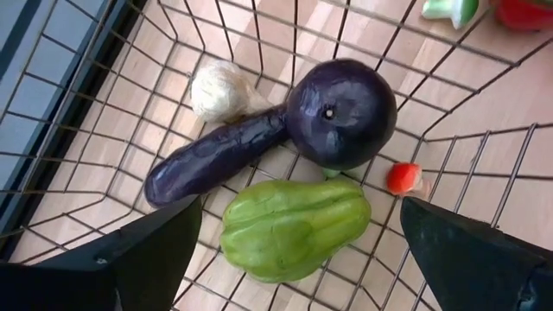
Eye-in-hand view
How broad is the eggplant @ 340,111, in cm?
Something like 6 cm.
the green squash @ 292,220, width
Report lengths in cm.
Approximately 7 cm.
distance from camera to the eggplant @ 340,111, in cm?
I'd estimate 16 cm.
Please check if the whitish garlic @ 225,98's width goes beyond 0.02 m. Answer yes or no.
yes
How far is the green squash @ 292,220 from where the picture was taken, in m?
0.17 m.
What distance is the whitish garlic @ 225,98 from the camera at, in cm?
The whitish garlic @ 225,98 sits about 20 cm away.
